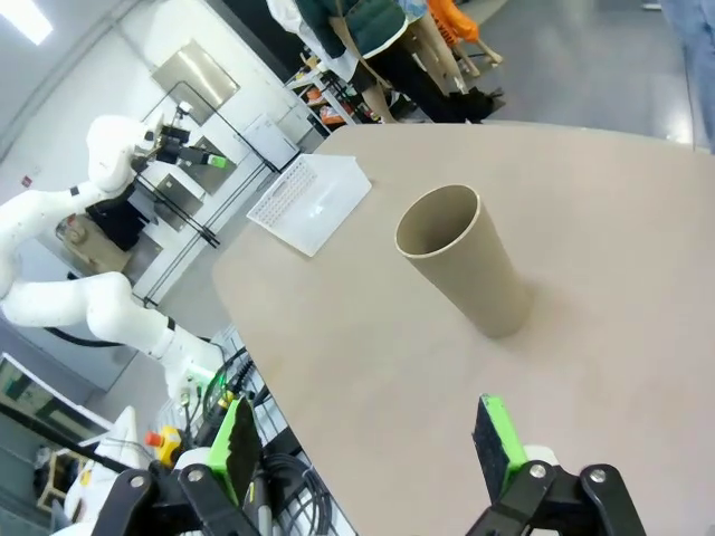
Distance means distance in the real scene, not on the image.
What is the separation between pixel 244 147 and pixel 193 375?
3.47 m

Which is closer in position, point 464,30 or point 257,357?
point 257,357

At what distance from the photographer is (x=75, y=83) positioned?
294.5cm

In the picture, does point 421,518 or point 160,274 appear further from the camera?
point 160,274

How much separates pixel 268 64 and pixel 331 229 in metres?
3.85

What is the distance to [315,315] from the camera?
2.154 feet

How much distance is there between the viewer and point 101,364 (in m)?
3.50

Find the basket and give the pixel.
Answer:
[310,200]

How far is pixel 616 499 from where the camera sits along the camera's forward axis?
0.07 meters

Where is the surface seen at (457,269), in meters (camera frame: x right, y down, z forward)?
(0.081, -0.012, 0.335)

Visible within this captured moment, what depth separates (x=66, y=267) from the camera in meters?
3.05

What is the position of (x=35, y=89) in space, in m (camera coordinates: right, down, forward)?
(-3.054, -1.825, 2.600)

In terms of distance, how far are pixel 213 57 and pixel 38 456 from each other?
3997mm

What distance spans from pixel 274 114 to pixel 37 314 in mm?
3811

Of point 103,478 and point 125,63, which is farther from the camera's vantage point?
point 125,63

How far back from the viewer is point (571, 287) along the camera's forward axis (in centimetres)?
39.6

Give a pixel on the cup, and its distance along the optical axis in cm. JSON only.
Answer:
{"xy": [464, 260], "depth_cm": 32.8}

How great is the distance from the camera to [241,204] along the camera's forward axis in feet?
13.33

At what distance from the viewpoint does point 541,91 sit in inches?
82.33
